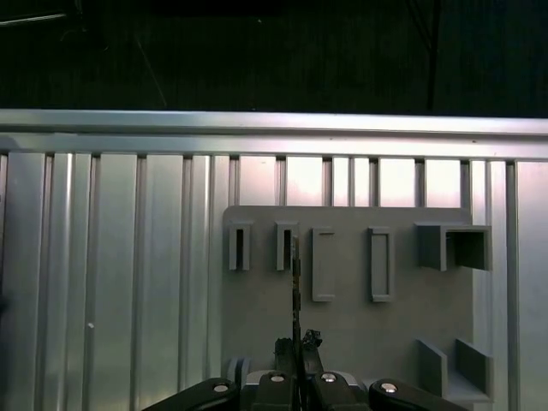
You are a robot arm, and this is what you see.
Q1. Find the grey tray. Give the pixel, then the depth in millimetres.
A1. <351, 325>, 276 millimeters

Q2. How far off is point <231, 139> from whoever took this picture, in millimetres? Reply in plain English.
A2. The camera sees point <231, 139> at a depth of 289 millimeters.

